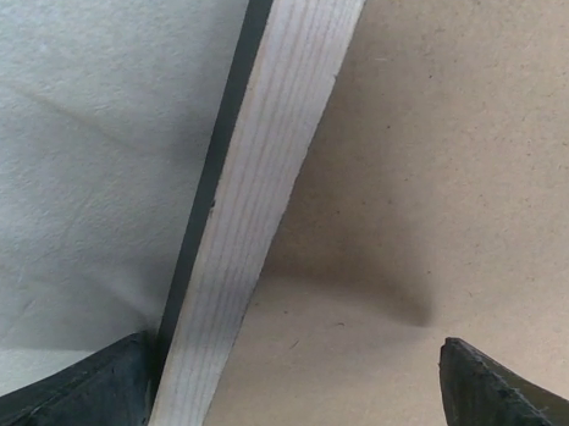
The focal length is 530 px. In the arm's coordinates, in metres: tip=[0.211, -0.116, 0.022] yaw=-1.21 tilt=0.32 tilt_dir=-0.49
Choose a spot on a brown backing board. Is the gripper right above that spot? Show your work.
Brown backing board: at (562, 199)
Where the gripper would land: (291, 330)
Error right in the image ≈ 0.082 m
Error up in the image ≈ 0.032 m
Image right, in the arm's axes = (cos(yaw), sin(yaw)) = (cos(-1.21), sin(-1.21)) = (0.353, -0.936)
Image up, in the arm's axes = (-sin(yaw), cos(yaw)) = (0.936, 0.353)
Move = error right * image right + error up * image up = 0.082 * (0.353, -0.936) + 0.032 * (0.936, 0.353) = (0.059, -0.065) m
Goal = tip + move = (0.211, -0.116) + (0.059, -0.065) = (0.270, -0.181) m
Distance to move = sqrt(0.059^2 + (-0.065)^2) = 0.088 m
Lined up (within 0.02 m)? 0.088 >= 0.02, so no
